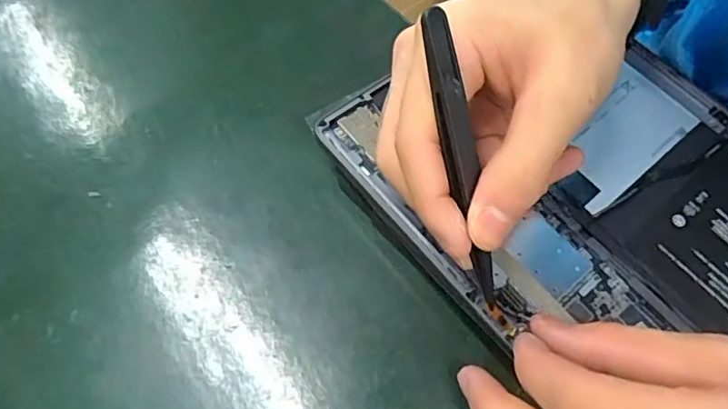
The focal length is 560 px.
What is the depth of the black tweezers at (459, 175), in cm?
20.4
